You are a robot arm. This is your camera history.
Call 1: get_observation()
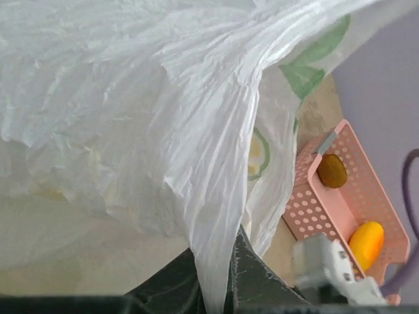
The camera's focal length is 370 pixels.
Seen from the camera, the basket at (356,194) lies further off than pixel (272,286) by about 0.61 meters.
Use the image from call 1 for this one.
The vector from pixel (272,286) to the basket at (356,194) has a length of 0.67 meters.
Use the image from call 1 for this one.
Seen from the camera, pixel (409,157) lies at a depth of 0.73 meters.
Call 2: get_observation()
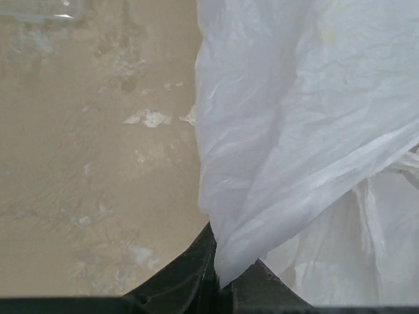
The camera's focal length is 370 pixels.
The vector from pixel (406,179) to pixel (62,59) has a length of 0.31 meters.
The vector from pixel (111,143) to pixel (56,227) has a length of 0.09 meters.
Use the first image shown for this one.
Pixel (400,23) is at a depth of 0.77 meters.
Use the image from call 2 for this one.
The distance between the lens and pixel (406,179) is 0.30 meters.
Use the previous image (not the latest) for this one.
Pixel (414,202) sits 0.72 meters from the camera.
